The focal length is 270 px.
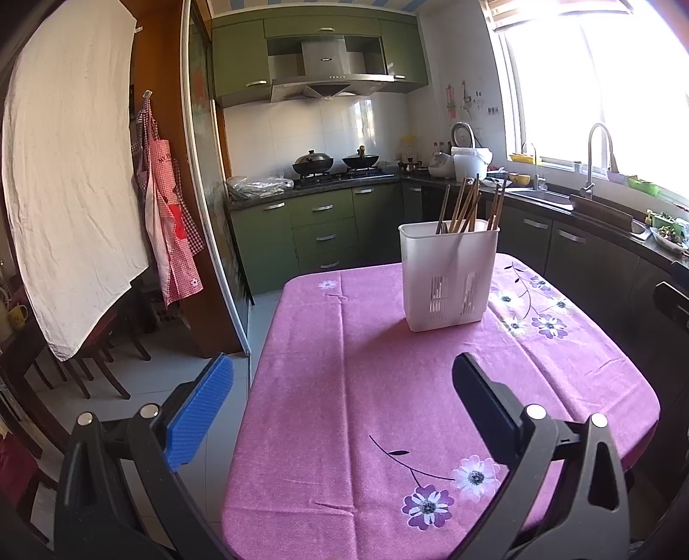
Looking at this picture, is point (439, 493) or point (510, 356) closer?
point (439, 493)

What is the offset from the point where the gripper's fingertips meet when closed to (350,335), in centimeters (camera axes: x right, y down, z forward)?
(1.5, 5.0, 28.6)

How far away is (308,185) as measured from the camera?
1837 millimetres

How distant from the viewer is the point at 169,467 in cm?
4.4

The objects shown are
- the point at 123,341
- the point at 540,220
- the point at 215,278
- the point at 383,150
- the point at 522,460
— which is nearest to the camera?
the point at 522,460

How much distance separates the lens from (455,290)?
0.36 metres

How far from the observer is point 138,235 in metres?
0.92

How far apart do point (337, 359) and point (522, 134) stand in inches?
76.13

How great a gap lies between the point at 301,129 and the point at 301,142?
0.426ft

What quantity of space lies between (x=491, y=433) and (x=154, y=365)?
1922 millimetres

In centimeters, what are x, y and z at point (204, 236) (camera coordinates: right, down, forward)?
(-65.1, -21.8, 113.0)

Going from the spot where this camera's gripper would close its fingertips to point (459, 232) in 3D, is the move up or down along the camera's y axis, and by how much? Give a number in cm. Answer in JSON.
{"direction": "up", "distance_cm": 10.6}

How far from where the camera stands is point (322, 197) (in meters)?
1.79

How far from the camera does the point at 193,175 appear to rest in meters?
1.00

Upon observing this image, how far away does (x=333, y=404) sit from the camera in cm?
29.8

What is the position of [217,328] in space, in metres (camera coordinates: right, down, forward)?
(-0.699, 0.257, 1.359)

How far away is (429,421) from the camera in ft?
0.84

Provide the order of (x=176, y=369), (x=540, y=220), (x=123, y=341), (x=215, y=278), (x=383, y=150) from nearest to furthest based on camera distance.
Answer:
(x=540, y=220)
(x=215, y=278)
(x=176, y=369)
(x=123, y=341)
(x=383, y=150)

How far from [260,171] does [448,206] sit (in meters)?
1.55

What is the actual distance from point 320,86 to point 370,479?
2.24 metres

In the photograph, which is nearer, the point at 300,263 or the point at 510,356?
the point at 510,356

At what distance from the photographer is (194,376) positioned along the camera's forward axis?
1313mm

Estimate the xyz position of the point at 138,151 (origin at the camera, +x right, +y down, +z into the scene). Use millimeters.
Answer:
(-966, -625, 867)

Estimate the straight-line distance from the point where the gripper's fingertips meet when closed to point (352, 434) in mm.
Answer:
182

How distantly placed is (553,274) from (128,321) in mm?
2375

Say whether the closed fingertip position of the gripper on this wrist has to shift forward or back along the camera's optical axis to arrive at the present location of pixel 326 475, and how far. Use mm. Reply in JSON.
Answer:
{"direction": "forward", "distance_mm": 83}
